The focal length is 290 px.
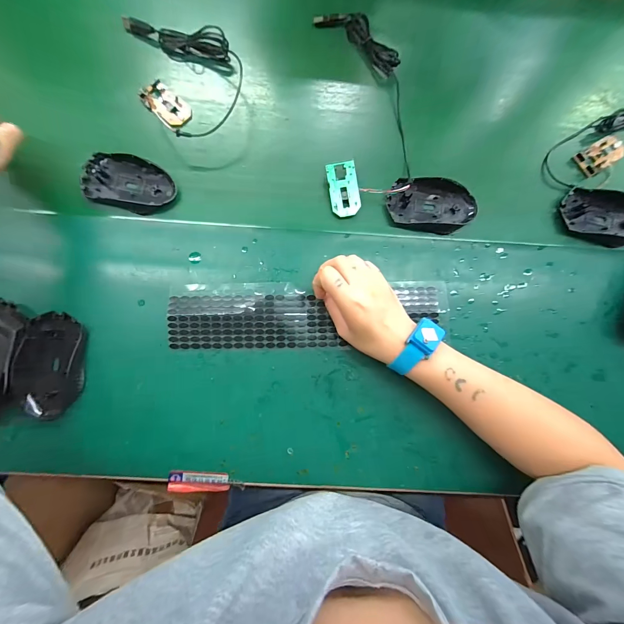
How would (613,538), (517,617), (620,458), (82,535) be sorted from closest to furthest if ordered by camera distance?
(517,617) < (613,538) < (620,458) < (82,535)

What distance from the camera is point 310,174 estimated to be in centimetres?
38.0

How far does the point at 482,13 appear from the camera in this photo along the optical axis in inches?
19.15

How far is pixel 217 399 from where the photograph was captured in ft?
1.09

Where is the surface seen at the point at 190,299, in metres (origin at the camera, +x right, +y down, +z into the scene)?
(-0.142, -0.014, 0.338)

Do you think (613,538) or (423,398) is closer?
(613,538)

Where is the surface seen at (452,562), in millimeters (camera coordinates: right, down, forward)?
(108, 192, 223)

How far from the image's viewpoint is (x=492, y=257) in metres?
0.37

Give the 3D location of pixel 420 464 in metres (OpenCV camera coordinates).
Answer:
(0.125, 0.176, 0.335)

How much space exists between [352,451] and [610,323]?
0.34m

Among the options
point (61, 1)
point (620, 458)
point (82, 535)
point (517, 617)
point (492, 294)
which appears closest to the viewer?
point (517, 617)

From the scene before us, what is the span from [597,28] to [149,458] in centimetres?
88.9

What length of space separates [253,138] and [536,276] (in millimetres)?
408

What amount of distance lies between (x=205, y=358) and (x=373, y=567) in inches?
9.72

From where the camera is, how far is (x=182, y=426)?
0.33m

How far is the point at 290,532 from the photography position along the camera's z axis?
9.67 inches

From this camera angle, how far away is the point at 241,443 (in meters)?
0.33

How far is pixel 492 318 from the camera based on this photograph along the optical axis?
13.93 inches

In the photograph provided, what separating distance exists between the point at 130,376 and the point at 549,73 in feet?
2.65

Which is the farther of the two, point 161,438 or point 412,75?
point 412,75

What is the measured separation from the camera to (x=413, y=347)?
297 mm

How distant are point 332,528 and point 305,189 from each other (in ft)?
1.23

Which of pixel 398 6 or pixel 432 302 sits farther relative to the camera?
pixel 398 6
